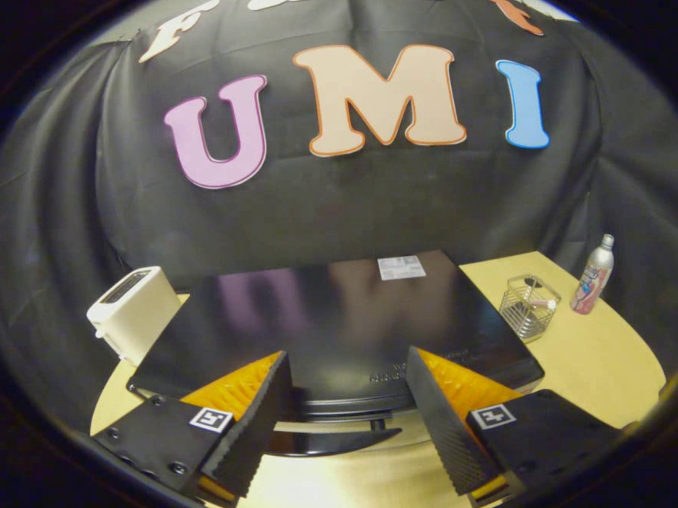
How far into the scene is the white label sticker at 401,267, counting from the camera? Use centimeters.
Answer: 26.3
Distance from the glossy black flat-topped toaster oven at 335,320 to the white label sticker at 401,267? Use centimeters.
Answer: 10.5
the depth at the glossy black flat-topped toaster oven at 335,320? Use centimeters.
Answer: 20.0
